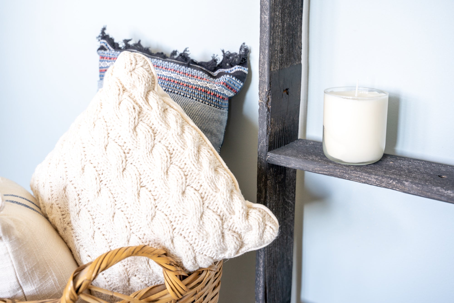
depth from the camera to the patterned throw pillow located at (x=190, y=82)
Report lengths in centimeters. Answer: Approximately 82.1 centimeters.
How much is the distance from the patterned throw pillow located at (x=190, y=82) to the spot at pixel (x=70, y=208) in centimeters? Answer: Just about 29.3 centimeters.
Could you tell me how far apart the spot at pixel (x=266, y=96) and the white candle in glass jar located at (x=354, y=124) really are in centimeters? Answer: Best guess: 14.4 centimeters.
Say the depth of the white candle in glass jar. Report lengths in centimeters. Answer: Around 67.0 centimeters.
